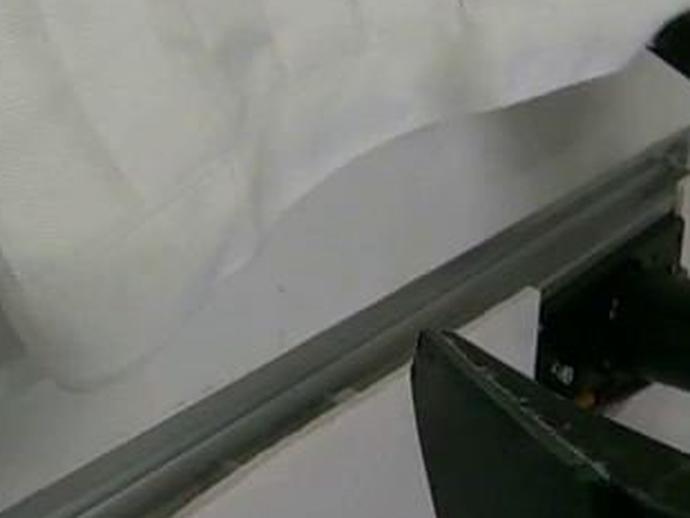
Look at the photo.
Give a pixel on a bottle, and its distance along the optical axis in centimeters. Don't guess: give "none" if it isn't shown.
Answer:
none
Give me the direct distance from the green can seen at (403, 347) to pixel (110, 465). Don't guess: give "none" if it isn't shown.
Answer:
none
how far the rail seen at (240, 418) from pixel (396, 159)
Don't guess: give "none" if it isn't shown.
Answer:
approx. 11.3 cm
